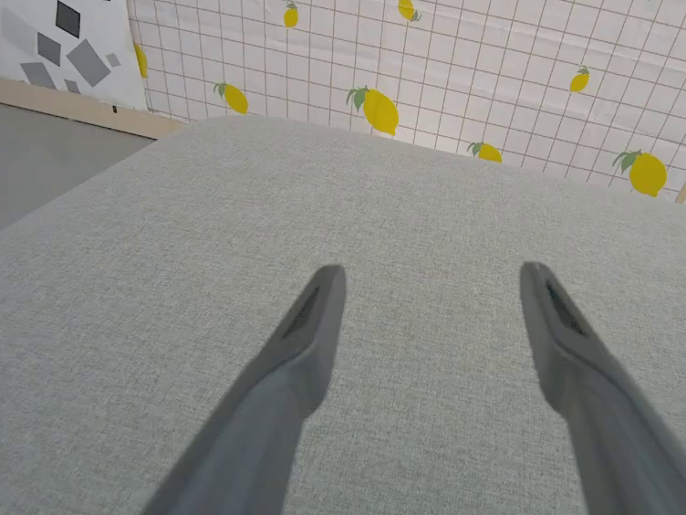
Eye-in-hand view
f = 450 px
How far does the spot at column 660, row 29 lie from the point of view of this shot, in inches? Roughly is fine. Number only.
28

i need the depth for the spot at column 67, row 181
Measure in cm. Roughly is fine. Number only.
105

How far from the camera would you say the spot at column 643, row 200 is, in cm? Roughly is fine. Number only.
42

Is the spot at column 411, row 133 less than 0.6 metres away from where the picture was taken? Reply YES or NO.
NO

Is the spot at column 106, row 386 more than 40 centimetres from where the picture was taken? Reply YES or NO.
NO

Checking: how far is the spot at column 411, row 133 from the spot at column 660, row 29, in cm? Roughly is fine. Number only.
52

